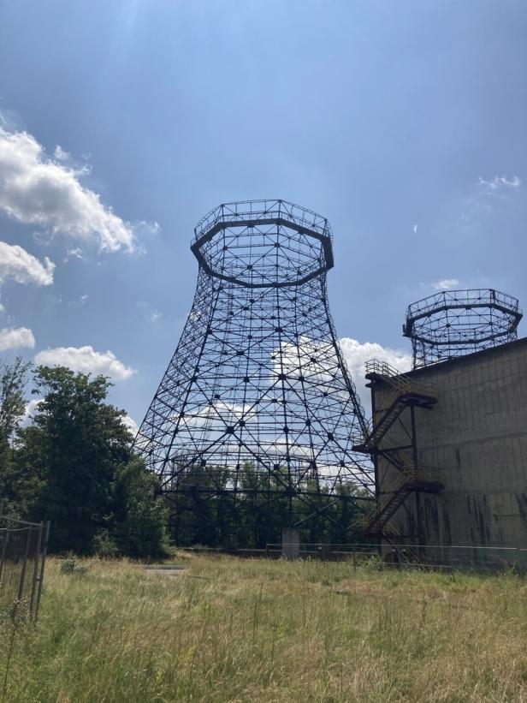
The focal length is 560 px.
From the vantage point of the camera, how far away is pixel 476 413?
2569cm

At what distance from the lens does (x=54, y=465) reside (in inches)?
1245

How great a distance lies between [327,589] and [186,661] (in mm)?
8406

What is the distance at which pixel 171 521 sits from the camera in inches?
1622

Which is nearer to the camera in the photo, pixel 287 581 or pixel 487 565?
pixel 287 581

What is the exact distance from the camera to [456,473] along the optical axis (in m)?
26.2

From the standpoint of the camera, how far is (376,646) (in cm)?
762

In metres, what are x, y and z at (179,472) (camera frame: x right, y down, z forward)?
(-6.41, 9.18, 42.53)

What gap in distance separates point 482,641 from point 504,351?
19.6 meters

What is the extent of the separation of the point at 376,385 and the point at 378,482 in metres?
5.34

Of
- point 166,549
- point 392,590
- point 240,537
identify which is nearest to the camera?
point 392,590

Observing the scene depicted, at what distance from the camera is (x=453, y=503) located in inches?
1027

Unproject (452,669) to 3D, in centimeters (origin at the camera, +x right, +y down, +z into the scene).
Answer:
(224, 376, 662)

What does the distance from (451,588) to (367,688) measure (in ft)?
30.0

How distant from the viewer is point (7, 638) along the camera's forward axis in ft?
23.4

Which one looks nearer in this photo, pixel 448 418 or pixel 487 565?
pixel 487 565

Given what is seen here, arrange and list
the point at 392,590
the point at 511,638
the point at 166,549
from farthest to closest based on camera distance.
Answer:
the point at 166,549 > the point at 392,590 > the point at 511,638

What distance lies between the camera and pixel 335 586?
14.8m

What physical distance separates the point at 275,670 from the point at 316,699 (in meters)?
0.80

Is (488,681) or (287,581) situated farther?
(287,581)

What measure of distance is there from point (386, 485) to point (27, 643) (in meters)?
25.4

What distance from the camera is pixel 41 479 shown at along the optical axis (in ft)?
108

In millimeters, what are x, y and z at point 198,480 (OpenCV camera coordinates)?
(-4852, 9704, 42000)
